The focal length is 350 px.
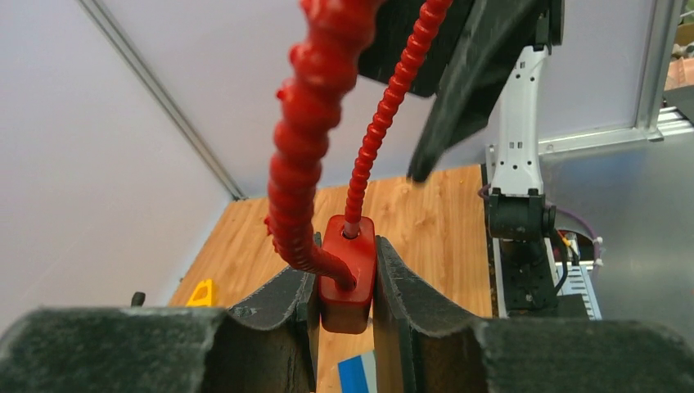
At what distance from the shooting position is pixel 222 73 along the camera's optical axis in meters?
0.815

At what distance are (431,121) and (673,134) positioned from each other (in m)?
0.793

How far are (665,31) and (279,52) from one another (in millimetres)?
691

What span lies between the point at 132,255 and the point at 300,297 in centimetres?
84.6

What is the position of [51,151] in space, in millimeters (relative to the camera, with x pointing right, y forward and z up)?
(-568, 659, 92)

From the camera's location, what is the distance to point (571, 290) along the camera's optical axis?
513mm

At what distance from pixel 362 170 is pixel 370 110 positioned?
2.416 feet

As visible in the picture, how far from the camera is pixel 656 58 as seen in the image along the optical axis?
60.1 cm

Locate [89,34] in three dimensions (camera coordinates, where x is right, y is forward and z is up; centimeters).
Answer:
(-56.3, 74.6, 35.2)

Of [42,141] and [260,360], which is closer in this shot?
[260,360]

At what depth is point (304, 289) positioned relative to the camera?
89mm

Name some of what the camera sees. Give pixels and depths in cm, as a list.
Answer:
- red lock (349,250): 11.5 cm

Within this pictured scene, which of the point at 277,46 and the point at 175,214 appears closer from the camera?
the point at 277,46

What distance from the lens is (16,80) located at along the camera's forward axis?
24.58 inches

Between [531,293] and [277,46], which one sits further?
[277,46]

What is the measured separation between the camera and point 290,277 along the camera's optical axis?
9.6 centimetres

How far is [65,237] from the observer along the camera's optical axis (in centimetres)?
66.2

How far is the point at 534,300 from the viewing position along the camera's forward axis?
0.513 m
